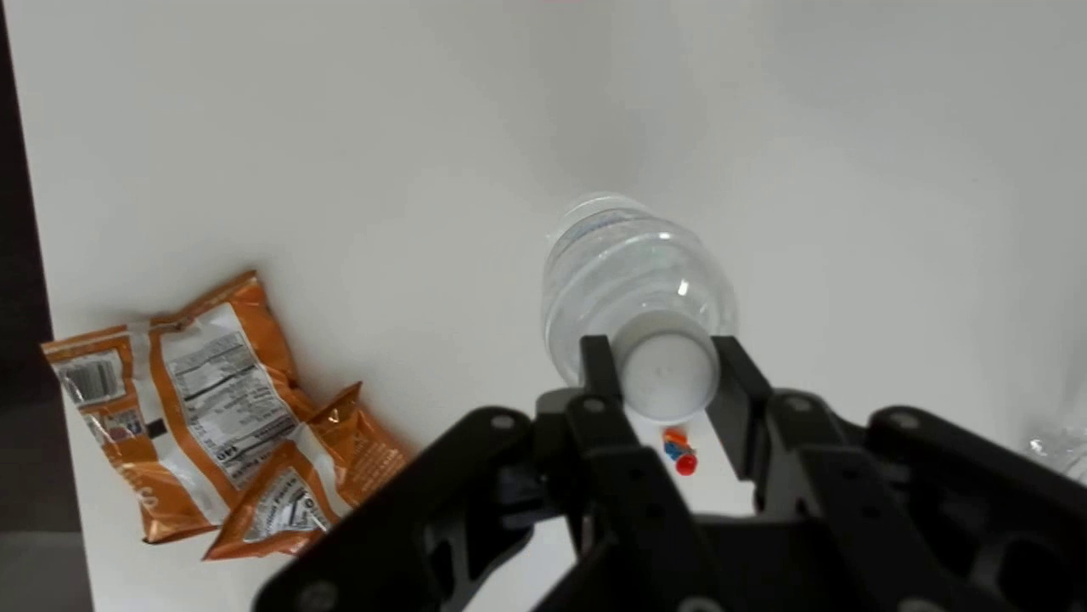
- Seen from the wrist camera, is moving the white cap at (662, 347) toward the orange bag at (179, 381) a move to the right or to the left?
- Left
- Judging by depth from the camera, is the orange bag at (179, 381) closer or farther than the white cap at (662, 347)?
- Farther
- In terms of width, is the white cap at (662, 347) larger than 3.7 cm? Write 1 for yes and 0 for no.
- 0
